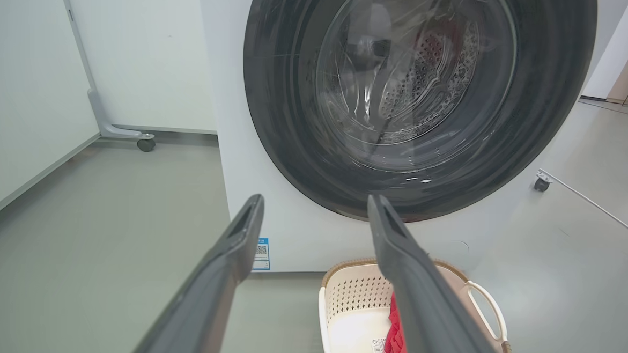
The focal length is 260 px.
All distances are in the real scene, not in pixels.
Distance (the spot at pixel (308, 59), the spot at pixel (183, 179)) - 695 mm
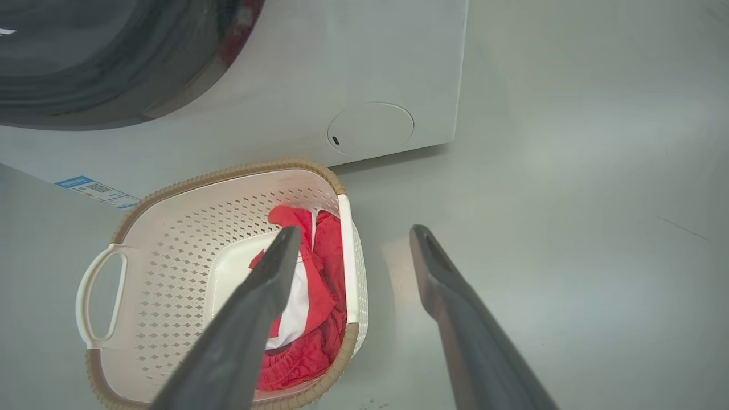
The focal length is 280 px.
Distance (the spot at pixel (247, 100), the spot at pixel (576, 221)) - 419 mm
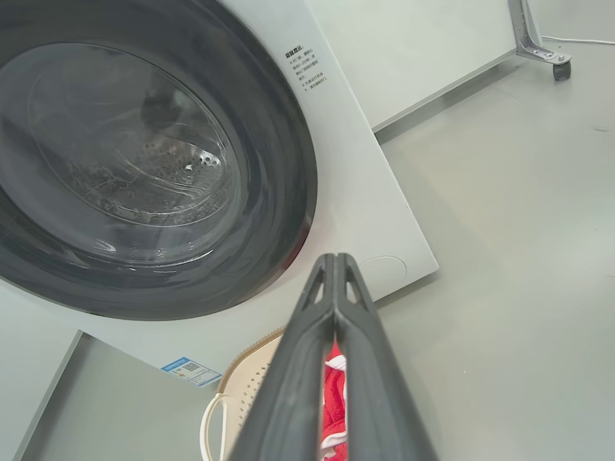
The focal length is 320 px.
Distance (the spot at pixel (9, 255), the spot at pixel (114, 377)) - 810 mm
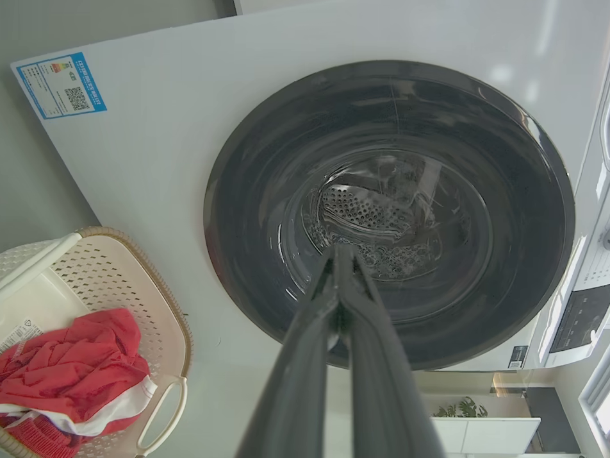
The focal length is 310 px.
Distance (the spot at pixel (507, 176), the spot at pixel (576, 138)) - 83 mm
